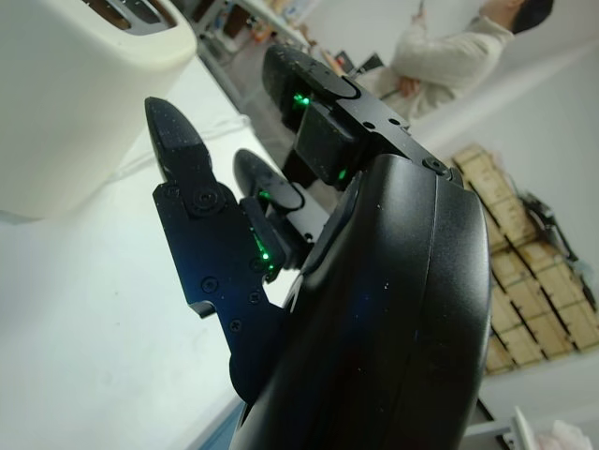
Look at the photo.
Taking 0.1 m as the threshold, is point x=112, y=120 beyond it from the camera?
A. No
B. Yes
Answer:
B.
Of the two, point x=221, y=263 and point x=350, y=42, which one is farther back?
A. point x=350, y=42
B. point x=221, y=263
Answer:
A.
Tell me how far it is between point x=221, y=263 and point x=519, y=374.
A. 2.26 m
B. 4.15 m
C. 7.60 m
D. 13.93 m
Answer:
B.
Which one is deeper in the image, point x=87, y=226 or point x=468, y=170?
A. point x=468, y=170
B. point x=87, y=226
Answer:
A.
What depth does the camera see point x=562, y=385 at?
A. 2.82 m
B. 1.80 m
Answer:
A.
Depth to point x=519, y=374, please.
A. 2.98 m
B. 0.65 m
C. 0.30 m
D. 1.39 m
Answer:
A.
